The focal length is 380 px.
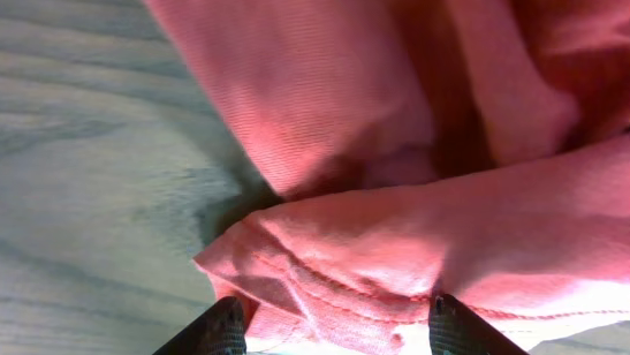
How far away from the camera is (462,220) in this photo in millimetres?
85

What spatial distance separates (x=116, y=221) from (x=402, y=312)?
0.308ft

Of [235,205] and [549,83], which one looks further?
[235,205]

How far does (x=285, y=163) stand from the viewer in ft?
0.333

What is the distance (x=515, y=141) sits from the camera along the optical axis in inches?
3.22

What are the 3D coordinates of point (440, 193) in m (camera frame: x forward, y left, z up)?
(0.086, -0.030, -0.004)

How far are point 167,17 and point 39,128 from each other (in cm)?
5.3

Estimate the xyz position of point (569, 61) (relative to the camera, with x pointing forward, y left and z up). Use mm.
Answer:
(76, -54, 25)

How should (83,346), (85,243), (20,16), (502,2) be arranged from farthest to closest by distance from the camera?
(83,346) > (85,243) > (20,16) > (502,2)

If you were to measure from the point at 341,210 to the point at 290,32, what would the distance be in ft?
0.143

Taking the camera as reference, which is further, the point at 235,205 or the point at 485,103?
the point at 235,205

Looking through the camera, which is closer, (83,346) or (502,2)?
(502,2)

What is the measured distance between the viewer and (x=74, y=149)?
0.366 ft

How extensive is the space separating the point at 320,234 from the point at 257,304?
0.032m

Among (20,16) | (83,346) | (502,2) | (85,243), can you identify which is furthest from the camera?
(83,346)

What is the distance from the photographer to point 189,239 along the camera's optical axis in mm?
126

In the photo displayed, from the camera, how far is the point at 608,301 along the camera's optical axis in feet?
0.284

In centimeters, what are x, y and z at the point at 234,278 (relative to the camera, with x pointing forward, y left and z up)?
(10.9, 2.3, -2.9)

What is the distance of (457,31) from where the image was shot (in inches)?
3.07

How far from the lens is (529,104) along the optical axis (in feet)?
0.257

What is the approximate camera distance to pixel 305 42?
8.5 centimetres

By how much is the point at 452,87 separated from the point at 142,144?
0.279 feet

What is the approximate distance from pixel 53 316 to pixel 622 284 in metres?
0.190
